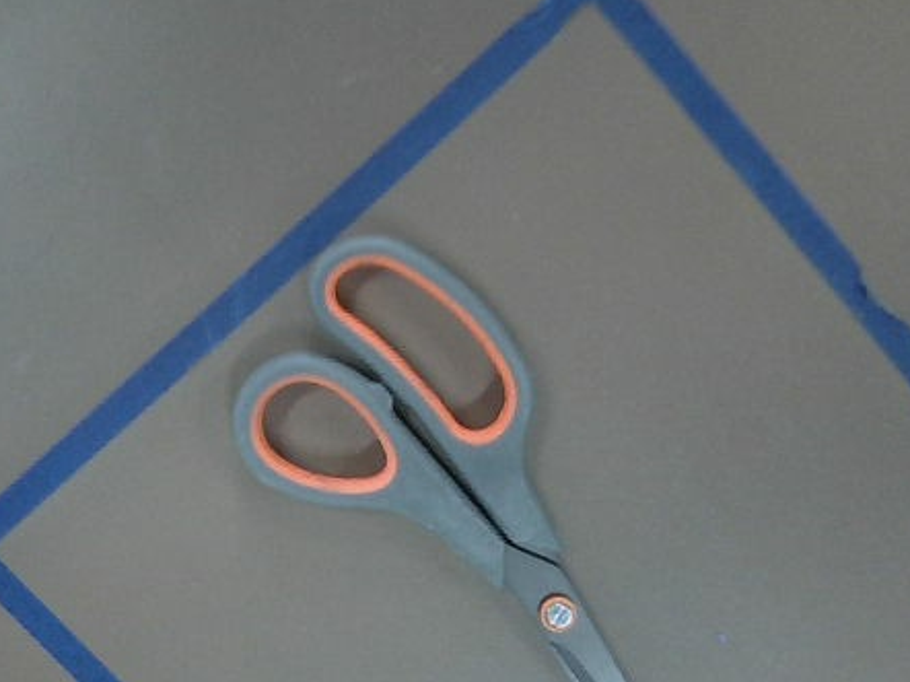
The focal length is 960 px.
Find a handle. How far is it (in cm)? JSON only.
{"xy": [488, 454], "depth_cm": 27.0}
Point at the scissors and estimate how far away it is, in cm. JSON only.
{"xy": [451, 474], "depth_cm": 28.1}
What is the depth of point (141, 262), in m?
0.277
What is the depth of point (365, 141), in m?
0.267
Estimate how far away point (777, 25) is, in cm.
25.6
